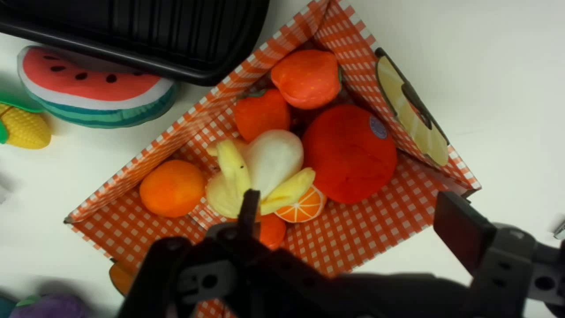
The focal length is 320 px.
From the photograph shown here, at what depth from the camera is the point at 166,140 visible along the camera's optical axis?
0.23m

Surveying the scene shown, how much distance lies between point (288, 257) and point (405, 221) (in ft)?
0.63

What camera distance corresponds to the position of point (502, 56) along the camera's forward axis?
29.2 cm

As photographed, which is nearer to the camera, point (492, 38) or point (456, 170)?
point (456, 170)

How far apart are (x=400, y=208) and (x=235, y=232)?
0.19 m

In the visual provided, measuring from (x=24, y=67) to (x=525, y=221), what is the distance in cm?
51.6

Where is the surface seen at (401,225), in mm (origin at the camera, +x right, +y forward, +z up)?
(95, 259, -52)

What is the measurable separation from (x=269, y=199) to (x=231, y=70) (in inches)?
4.53

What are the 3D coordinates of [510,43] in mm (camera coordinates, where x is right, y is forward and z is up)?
(201, 288, 103)

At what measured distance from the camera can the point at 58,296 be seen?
1.311 ft

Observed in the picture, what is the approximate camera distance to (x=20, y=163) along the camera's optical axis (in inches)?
13.47

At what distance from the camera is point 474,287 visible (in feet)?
0.27

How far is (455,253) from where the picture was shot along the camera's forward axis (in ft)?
0.46

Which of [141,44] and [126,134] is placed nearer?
[141,44]

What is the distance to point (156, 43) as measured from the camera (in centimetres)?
29.0

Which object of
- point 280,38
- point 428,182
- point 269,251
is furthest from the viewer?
point 428,182

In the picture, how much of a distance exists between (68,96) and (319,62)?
0.659 feet

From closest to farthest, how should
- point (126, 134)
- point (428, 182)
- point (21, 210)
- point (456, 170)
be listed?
point (456, 170) → point (428, 182) → point (126, 134) → point (21, 210)

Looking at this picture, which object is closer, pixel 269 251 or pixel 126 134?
pixel 269 251

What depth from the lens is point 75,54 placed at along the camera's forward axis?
29.4cm

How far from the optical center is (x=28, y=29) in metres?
0.27

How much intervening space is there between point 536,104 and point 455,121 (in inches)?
2.95

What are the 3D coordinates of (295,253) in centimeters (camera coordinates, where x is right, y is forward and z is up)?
(1.2, 31.0, -8.9)
